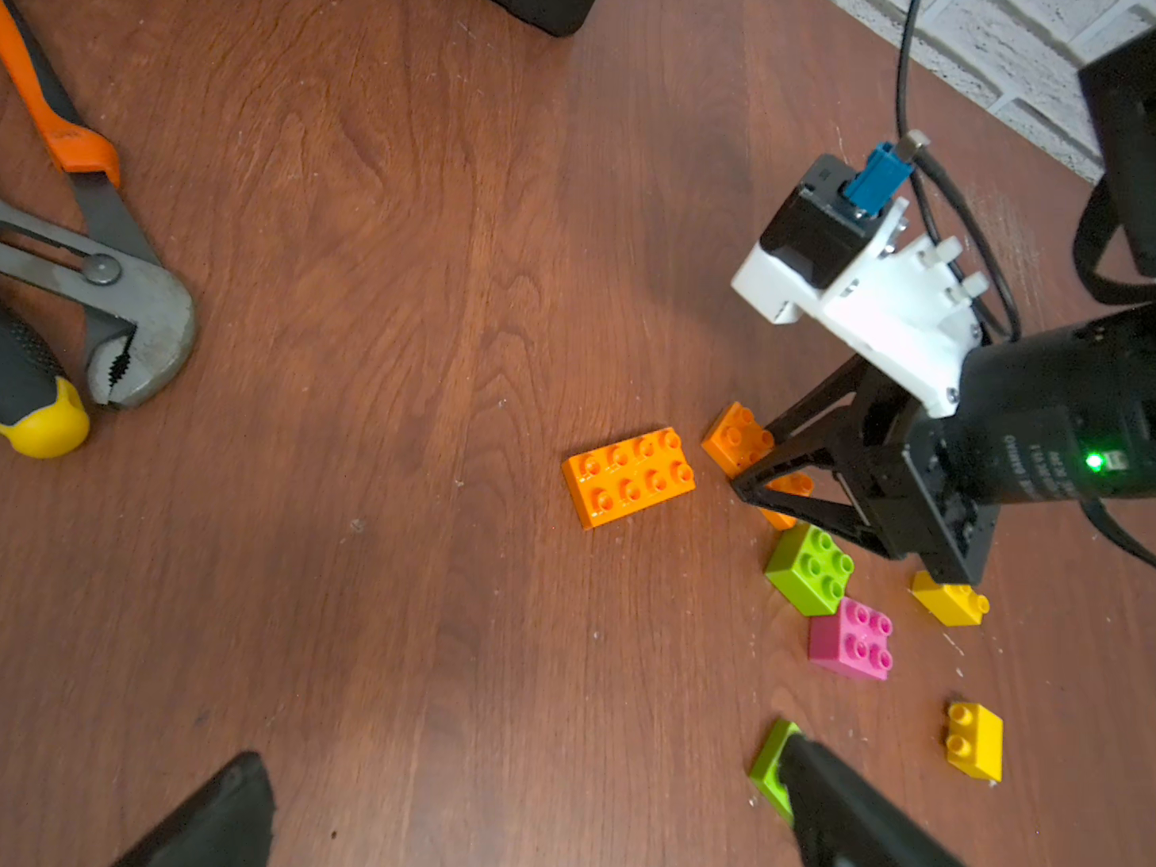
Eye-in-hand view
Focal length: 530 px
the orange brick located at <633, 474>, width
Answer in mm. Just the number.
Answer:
32
